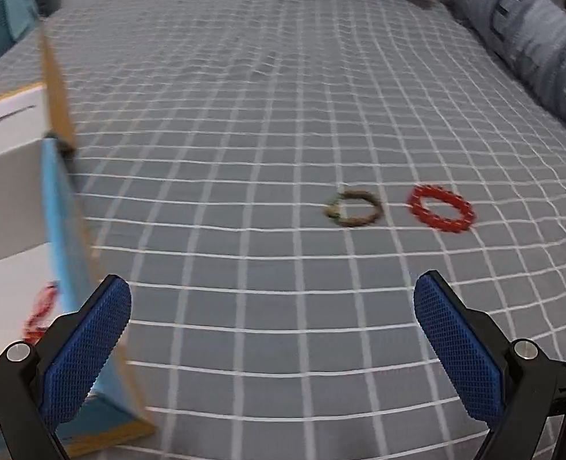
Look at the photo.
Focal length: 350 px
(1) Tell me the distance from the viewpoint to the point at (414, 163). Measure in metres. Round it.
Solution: Depth: 0.43 metres.
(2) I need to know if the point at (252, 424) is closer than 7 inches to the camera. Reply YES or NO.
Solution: NO
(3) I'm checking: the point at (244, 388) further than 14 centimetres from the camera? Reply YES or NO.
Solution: YES
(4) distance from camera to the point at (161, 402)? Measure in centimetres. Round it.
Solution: It's 23 centimetres away.
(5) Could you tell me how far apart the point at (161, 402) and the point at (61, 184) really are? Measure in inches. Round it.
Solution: Looks like 7 inches.
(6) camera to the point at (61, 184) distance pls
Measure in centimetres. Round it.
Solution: About 25 centimetres.
